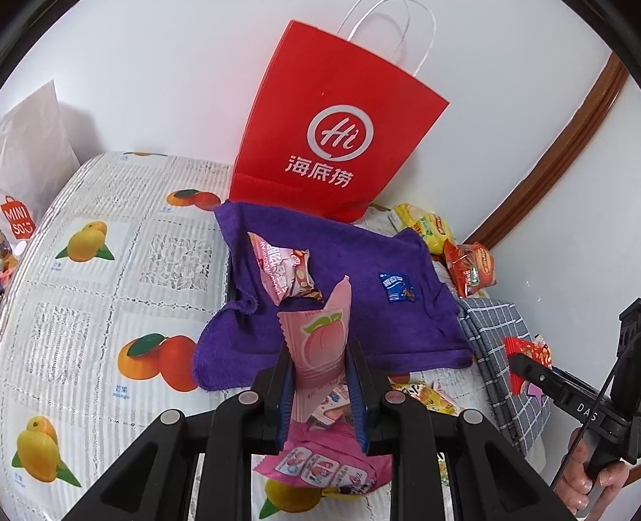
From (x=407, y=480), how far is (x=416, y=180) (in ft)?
1.876

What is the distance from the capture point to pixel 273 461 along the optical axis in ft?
0.486

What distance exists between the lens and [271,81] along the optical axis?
0.234 m

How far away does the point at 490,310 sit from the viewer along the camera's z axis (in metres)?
0.442

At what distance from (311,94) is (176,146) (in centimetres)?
26.8

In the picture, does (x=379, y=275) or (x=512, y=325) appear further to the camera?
(x=512, y=325)

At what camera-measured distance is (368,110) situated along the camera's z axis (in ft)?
0.905

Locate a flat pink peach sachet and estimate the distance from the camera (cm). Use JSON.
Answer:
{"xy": [320, 344], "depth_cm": 10.6}

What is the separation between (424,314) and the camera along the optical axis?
372 mm

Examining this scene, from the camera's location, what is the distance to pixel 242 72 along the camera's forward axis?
306mm

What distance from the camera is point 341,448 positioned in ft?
0.505

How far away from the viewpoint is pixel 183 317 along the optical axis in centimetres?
22.1

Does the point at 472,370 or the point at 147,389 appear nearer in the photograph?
the point at 147,389

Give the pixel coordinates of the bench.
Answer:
[72, 285]

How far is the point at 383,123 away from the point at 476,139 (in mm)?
314

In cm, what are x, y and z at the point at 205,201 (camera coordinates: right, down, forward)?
(-16.6, -8.7, 34.2)

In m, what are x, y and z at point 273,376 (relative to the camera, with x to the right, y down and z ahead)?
(-0.017, 0.041, 0.083)

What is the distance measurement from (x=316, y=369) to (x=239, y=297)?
163 mm

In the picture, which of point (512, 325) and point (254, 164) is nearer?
point (254, 164)
